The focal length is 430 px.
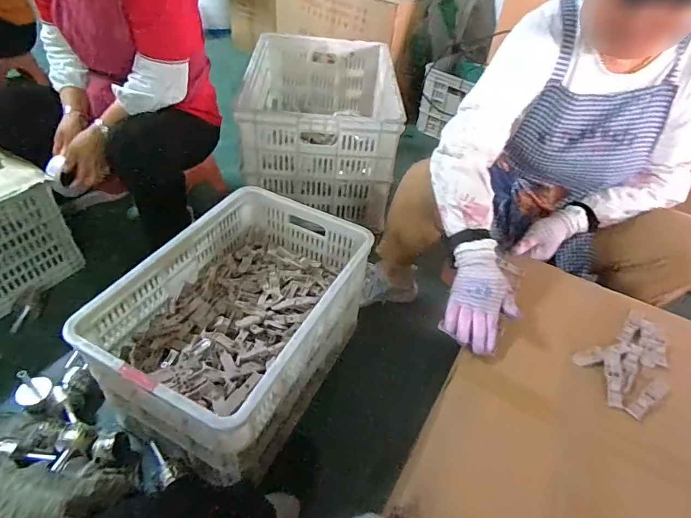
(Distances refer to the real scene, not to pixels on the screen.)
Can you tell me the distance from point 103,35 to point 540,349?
1.188 metres

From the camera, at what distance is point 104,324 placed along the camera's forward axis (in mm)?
815

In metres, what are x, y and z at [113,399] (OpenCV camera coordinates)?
(-0.488, 0.297, 0.915)

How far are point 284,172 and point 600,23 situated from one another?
33.61 inches

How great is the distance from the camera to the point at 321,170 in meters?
1.309

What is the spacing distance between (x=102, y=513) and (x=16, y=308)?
69.8 cm

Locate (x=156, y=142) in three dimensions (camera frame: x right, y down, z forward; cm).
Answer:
(-51.5, -31.9, 118.3)

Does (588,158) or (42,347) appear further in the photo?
(42,347)

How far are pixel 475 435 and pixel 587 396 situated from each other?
0.207 metres

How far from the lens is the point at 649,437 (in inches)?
24.67

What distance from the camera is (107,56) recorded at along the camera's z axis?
1.083m

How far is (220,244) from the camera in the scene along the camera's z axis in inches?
39.22

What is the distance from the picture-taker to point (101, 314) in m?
0.802

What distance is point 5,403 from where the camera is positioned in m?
0.942

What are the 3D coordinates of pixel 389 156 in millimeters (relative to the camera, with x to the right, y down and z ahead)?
(132, -303, 1286)

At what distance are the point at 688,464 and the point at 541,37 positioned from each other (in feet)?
2.352

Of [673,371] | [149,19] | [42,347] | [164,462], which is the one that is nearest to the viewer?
[673,371]

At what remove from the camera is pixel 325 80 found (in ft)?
5.889

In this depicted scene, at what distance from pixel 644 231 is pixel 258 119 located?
0.960 m

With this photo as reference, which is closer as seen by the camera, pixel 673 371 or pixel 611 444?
pixel 611 444

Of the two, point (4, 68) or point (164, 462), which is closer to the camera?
point (164, 462)

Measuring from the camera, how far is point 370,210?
4.581 ft

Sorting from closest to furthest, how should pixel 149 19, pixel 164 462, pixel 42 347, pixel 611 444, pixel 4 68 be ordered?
pixel 611 444 → pixel 164 462 → pixel 149 19 → pixel 42 347 → pixel 4 68
